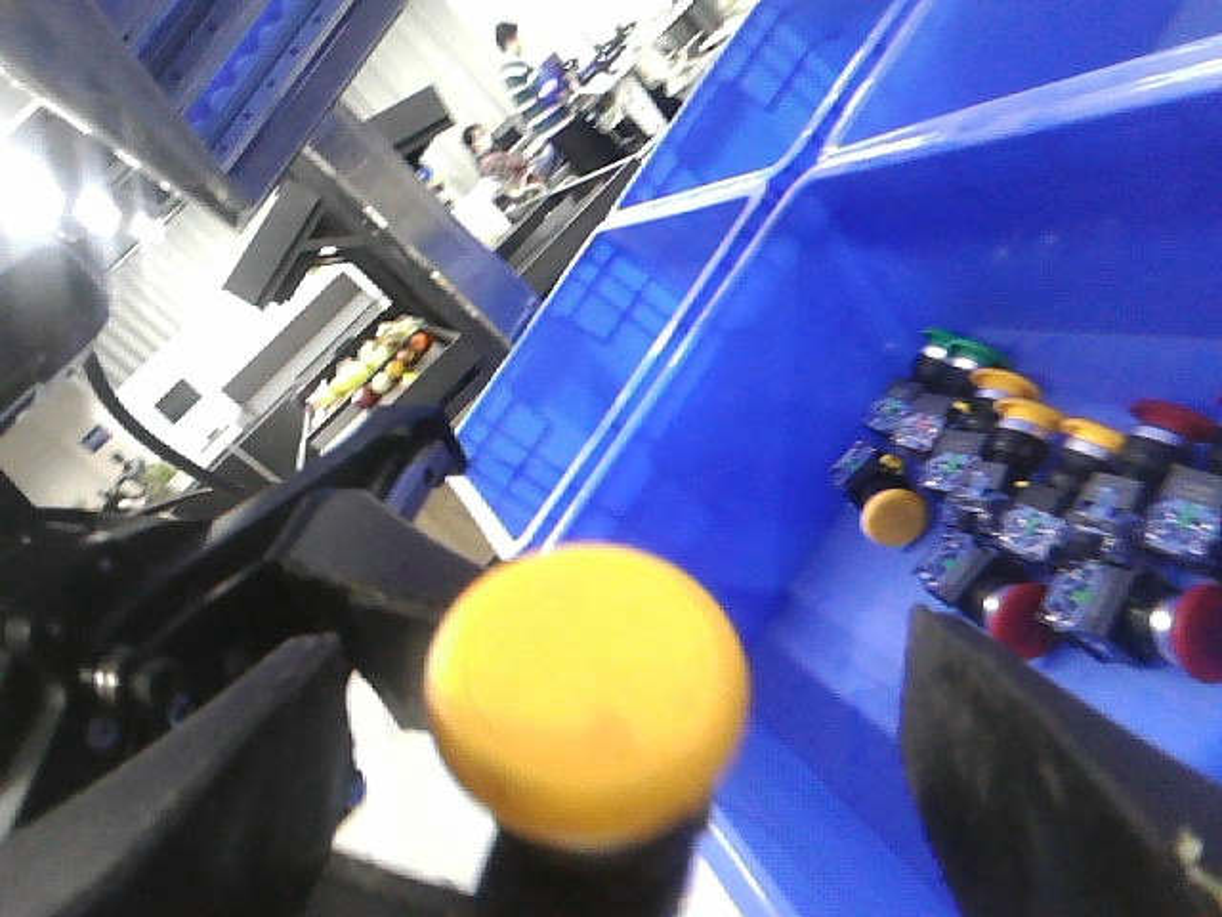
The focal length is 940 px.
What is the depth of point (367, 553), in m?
0.167
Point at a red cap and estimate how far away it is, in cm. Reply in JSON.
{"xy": [1198, 610], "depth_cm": 36.2}
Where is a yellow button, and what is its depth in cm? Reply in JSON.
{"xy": [587, 686], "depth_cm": 10.3}
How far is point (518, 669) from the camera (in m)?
0.104
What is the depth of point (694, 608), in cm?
11.0
